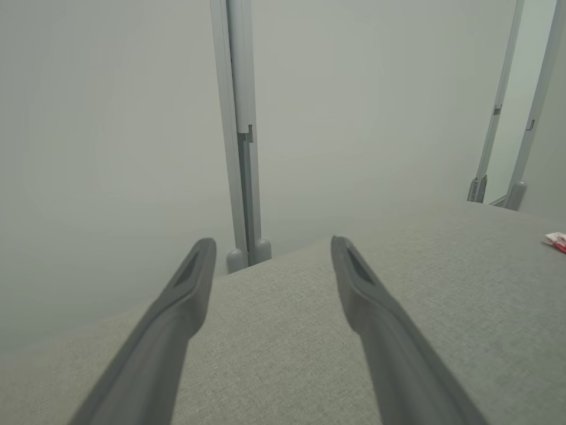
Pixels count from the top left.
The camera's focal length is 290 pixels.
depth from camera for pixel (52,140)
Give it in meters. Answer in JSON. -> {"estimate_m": 0.410}
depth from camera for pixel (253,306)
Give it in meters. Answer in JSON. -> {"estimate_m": 0.280}
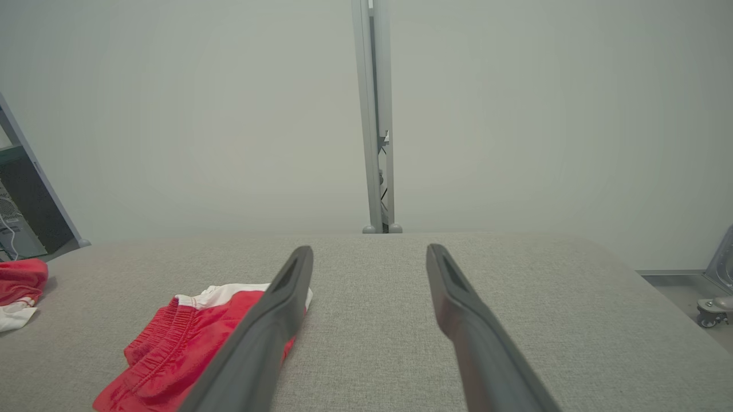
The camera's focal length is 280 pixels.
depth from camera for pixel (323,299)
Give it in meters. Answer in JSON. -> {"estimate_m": 0.350}
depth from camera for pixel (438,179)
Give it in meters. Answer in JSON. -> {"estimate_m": 0.739}
